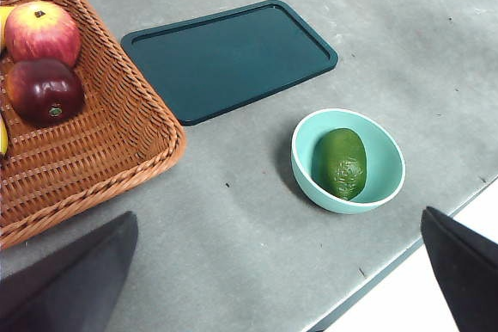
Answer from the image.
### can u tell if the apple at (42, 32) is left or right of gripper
Left!

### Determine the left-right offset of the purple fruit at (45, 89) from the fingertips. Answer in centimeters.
21.5 cm left, approximately.

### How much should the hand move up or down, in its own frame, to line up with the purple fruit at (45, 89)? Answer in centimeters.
Move 2.3 cm down.

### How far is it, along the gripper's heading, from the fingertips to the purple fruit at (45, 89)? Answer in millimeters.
240 mm.

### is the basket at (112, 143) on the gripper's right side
no

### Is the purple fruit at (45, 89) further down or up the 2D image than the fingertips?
In the 2D image, the purple fruit at (45, 89) appears further up.

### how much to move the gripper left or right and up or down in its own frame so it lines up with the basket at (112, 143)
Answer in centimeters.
Shift 17.1 cm left and 8.3 cm down.

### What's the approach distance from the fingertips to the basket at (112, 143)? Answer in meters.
0.258 m.

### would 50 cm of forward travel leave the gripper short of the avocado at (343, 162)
no

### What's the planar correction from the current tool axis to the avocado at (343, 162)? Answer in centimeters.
Move 6.3 cm right and 10.4 cm down.

